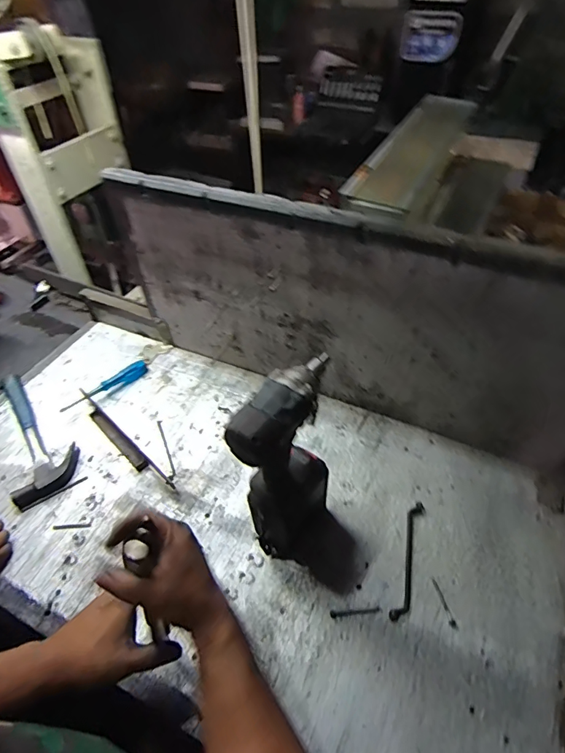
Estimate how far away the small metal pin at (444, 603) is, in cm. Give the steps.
Edge pixels: (434, 578), (455, 629)
True size across the view ≈ 8.0 cm
Size in pixels = √((455 - 434)² + (629 - 578)²) = 55 px
Focal length ≈ 440 px
Distance from the camera = focal length · true size / size in pixels = 440 · 8.0 / 55 = 64.0 cm
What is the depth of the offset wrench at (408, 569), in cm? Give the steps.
Edge pixels: (419, 502), (397, 621)
True size across the view ≈ 18.9 cm
Size in pixels = √((419 - 397)² + (621 - 502)²) = 121 px
Distance from the camera = focal length · true size / size in pixels = 440 · 18.9 / 121 = 68.7 cm
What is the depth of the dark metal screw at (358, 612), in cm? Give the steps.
Edge pixels: (329, 615), (380, 611)
True size across the view ≈ 7.4 cm
Size in pixels = √((380 - 329)² + (615 - 611)²) = 51 px
Distance from the camera = focal length · true size / size in pixels = 440 · 7.4 / 51 = 63.8 cm
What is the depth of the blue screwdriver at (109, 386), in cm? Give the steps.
Edge pixels: (61, 412), (146, 363)
True size across the view ≈ 21.3 cm
Size in pixels = √((146 - 61)² + (412 - 363)²) = 98 px
Distance from the camera = focal length · true size / size in pixels = 440 · 21.3 / 98 = 95.6 cm
